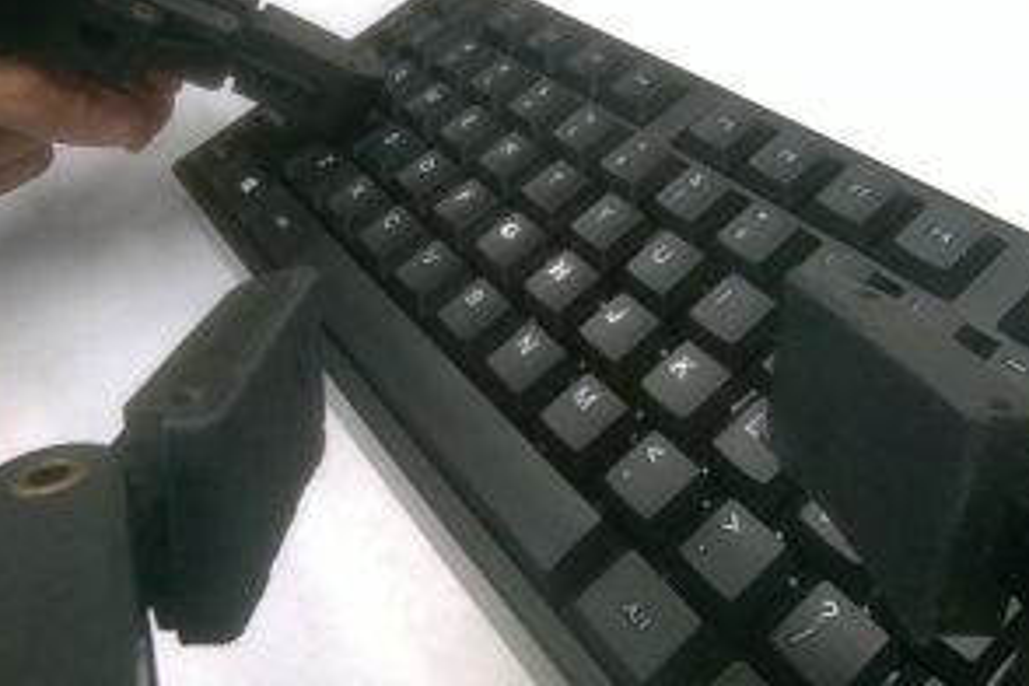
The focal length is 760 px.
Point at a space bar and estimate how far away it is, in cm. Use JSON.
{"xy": [544, 523], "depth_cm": 14.4}
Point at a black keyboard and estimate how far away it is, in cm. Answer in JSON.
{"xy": [568, 211], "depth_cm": 19.1}
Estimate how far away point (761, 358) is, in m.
0.153
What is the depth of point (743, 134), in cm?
18.8
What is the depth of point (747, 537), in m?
0.132
